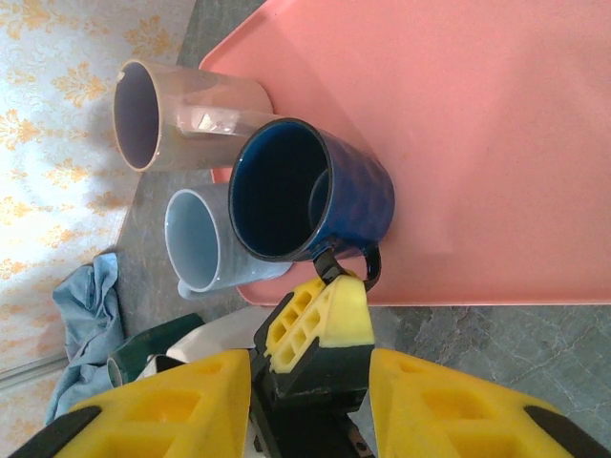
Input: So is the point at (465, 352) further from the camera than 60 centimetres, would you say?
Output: No
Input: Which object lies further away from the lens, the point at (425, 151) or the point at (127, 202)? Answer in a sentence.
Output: The point at (127, 202) is further away.
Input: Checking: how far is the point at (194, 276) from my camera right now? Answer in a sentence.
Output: It's about 34.5 centimetres away.
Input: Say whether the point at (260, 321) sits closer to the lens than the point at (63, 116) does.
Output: Yes
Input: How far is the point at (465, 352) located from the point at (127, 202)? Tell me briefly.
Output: Best guess: 56.3 centimetres.
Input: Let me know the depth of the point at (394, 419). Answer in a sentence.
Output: Its depth is about 7.0 centimetres.
